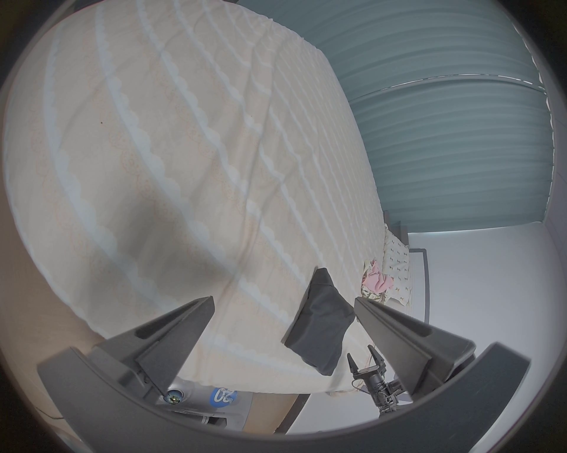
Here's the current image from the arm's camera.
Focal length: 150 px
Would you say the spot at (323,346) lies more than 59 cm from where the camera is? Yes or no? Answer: No
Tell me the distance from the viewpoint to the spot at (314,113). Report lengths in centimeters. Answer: 38 cm
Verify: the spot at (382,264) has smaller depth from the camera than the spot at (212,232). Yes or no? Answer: No
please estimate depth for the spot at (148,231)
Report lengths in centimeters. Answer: 11 cm
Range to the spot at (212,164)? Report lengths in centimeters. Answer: 16 cm
